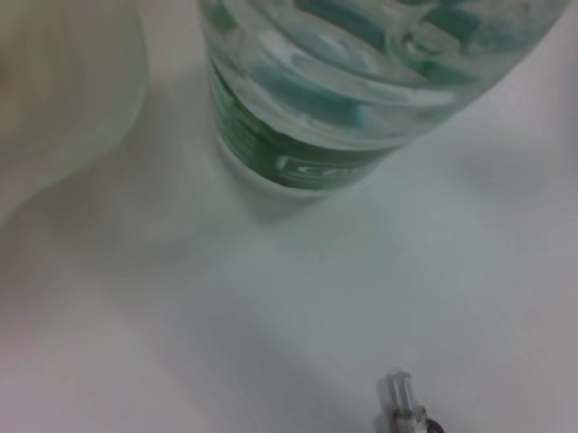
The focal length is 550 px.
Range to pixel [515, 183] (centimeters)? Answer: 19.8 cm
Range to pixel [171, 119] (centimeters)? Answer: 18.9 cm
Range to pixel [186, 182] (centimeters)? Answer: 18.8 cm
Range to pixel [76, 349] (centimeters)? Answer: 18.0 cm
